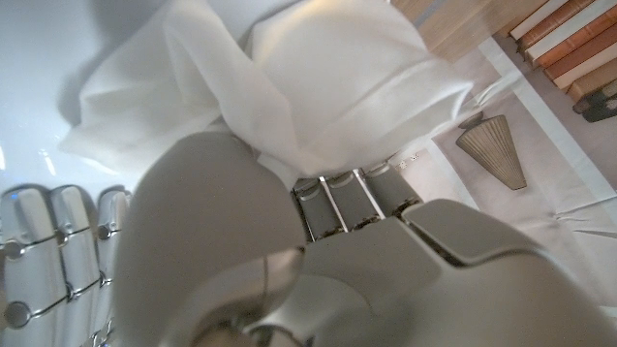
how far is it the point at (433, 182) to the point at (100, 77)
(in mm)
Straight line: 531 mm.
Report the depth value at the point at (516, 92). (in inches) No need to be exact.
Its depth is about 14 in.
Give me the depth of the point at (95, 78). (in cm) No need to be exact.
That's 8 cm.
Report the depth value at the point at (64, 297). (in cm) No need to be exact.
I'd say 13 cm.
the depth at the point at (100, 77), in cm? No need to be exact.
8 cm from the camera.
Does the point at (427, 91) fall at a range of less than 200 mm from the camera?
Yep
